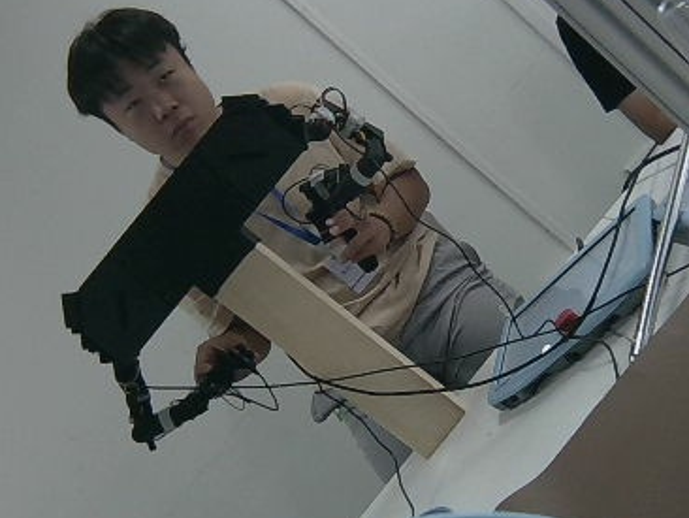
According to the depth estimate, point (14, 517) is 2.53 m from the camera.
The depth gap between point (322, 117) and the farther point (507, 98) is 1.26 m.
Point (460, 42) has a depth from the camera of 2.54 m.
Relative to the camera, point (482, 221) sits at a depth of 2.57 m.
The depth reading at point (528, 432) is 1.03 m.
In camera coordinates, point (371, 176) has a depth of 1.39 m.
